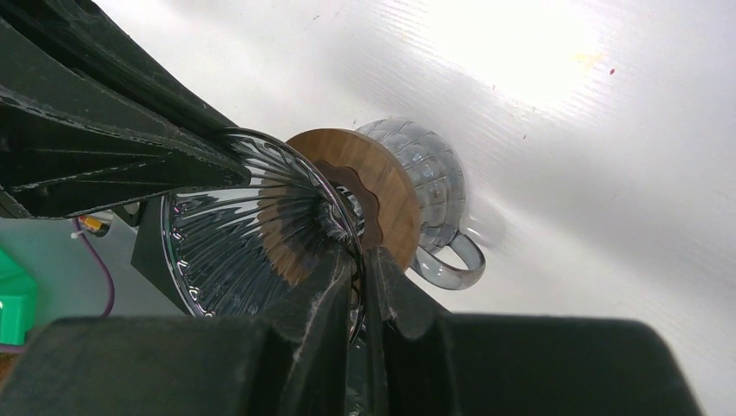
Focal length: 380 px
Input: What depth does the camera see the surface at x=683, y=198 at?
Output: 22.1 centimeters
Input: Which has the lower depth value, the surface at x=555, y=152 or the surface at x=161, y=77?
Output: the surface at x=161, y=77
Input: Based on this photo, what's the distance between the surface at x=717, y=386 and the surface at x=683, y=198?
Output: 12.2 centimeters
